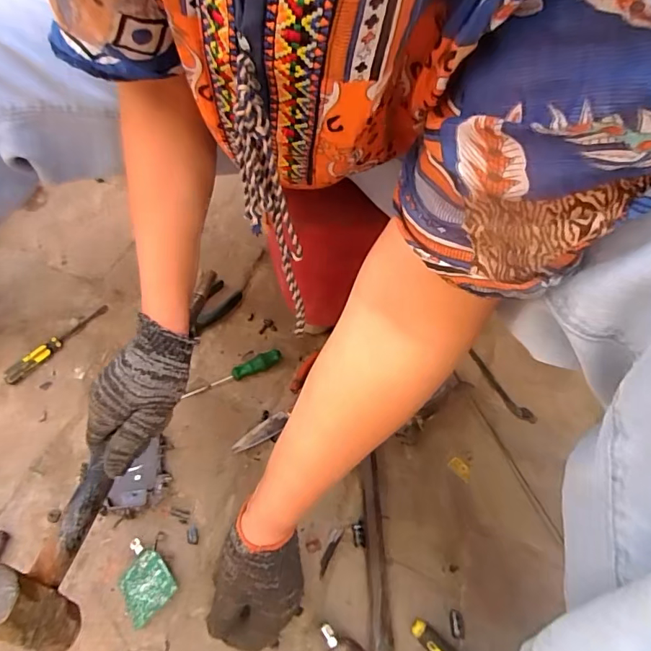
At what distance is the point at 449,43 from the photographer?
0.601ft

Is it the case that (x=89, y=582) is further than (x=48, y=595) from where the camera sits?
Yes

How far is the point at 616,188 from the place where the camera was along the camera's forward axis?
0.615ft

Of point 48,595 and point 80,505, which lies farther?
point 80,505

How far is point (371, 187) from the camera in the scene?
1.608 feet

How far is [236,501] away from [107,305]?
371 millimetres

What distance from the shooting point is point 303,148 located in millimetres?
265

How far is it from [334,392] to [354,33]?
8.51 inches

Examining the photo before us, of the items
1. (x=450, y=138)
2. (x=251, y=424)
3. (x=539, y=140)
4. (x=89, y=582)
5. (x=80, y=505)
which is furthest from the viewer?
(x=251, y=424)

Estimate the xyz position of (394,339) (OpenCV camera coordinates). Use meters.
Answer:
(0.039, 0.007, 0.287)

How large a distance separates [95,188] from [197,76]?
714 millimetres

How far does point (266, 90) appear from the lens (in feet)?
0.75

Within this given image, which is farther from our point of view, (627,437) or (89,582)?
(89,582)

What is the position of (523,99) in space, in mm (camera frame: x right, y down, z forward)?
(72, -85, 175)

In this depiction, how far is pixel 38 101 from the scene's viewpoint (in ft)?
1.24

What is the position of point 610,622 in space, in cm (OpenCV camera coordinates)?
(11.7, 12.3, 22.2)

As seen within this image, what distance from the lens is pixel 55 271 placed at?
0.72 meters

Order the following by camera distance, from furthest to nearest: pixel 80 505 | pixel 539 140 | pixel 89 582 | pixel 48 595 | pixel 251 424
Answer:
pixel 251 424, pixel 89 582, pixel 80 505, pixel 48 595, pixel 539 140

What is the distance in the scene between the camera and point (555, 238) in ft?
0.62

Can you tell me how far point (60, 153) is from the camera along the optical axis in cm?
42.3

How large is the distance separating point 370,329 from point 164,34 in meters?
0.24

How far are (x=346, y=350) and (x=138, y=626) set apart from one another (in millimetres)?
343

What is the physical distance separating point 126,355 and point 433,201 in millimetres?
296
